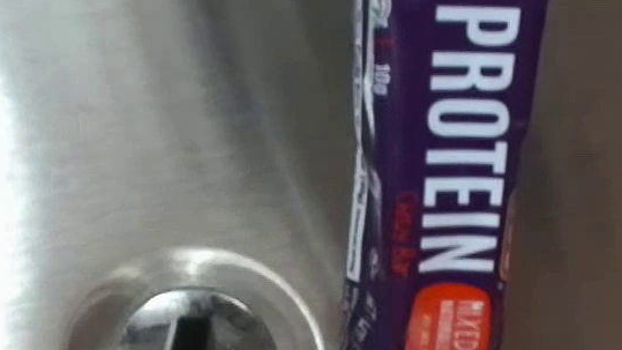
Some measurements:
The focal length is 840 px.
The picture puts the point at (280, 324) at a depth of 21.4 cm.
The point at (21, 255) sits 20.7 cm from the camera.
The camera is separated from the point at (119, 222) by 20.6 cm.
